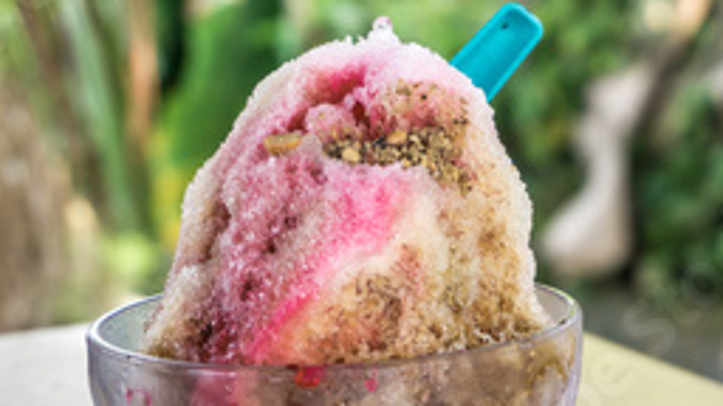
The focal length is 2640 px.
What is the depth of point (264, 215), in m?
0.570
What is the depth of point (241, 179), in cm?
57.6
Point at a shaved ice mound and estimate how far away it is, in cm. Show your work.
Location: (351, 221)
Edges: (148, 331), (504, 150)
Size in the image = sqrt((504 - 148)^2 + (331 - 150)^2) = 399 px
True size: about 8.6 cm
Depth = focal length * true size / size in the image = 2640 * 8.6 / 399 = 56.9 cm
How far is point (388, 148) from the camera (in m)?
0.568
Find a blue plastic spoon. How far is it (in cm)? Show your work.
Location: (498, 49)
Edges: (473, 80), (529, 12)
Size in the image = sqrt((529 - 473)^2 + (80 - 12)^2) = 88 px
True size: about 2.0 cm
Depth = focal length * true size / size in the image = 2640 * 2.0 / 88 = 60.0 cm
